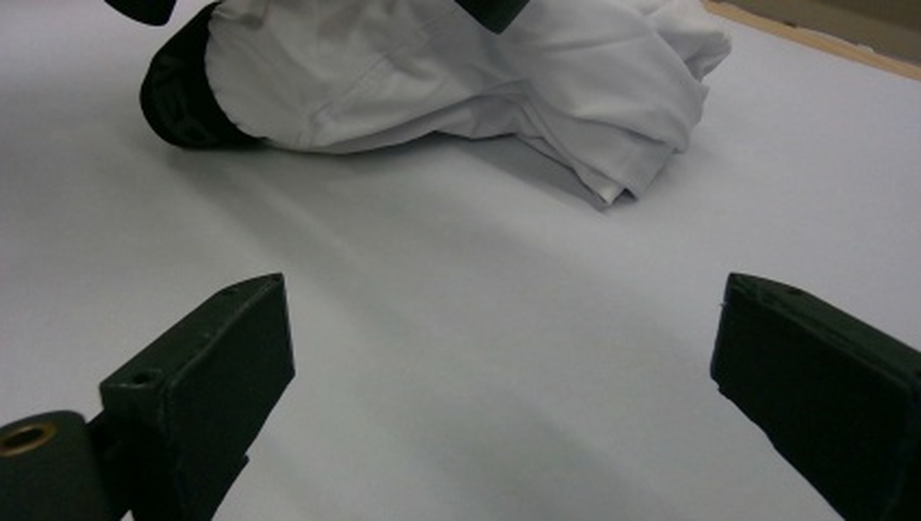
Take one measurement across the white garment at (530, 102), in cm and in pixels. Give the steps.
Real size ~ 19.2 cm
Edge pixels: (218, 102), (702, 102)
Apparent size = 702 - 218 = 484 px
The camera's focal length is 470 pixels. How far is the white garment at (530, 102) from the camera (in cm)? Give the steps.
Distance = focal length * real size / apparent size = 470 * 19.2 / 484 = 18.6 cm
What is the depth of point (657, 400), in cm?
14.3
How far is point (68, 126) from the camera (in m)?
0.209
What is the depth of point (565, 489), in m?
0.124
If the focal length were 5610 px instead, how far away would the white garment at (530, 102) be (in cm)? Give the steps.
Distance = focal length * real size / apparent size = 5610 * 19.2 / 484 = 222.5 cm
